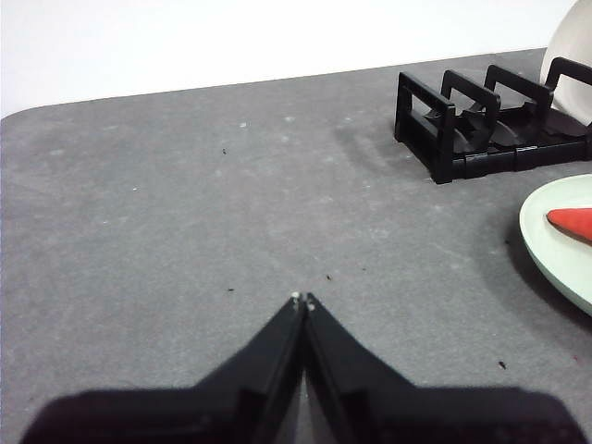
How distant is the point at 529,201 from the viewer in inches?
13.11

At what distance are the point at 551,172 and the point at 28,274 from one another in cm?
47.6

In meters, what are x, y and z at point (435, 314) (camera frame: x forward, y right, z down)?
(0.274, 0.086, 0.060)

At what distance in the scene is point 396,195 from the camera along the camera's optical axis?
1.301ft

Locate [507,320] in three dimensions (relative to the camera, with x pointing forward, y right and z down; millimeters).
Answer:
(267, 129, 62)

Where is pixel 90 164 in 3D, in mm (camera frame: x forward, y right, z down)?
(490, -247, -68)

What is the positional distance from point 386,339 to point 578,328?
11.8 cm

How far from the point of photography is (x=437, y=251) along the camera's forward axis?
12.85 inches

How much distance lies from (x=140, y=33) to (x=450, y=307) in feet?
2.047

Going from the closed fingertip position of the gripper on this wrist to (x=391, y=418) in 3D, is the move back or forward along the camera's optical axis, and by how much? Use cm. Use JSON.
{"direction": "back", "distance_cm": 8.0}

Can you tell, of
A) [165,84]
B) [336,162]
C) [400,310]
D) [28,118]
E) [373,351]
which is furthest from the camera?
[165,84]

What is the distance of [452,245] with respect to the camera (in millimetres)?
331

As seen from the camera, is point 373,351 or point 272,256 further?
point 272,256

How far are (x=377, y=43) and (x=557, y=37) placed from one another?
31.5cm

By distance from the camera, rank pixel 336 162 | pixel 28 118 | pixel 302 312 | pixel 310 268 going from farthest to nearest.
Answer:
pixel 28 118, pixel 336 162, pixel 310 268, pixel 302 312

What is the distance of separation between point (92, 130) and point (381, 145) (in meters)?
0.390

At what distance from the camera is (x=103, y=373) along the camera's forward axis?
0.253 metres

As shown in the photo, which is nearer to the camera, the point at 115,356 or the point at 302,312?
the point at 302,312

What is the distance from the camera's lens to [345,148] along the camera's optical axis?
48.9cm

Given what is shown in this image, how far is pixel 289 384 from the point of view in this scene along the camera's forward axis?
0.100 metres

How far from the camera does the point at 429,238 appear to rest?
0.340 metres

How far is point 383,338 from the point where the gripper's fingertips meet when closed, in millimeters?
145

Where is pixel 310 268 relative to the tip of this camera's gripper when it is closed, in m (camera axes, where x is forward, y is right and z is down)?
(0.186, 0.006, 0.008)

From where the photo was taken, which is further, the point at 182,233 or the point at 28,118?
the point at 28,118

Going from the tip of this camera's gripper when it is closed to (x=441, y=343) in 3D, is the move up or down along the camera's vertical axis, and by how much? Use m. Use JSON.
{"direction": "down", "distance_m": 0.047}

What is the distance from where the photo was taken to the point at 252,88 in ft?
2.283

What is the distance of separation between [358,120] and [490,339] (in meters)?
0.366
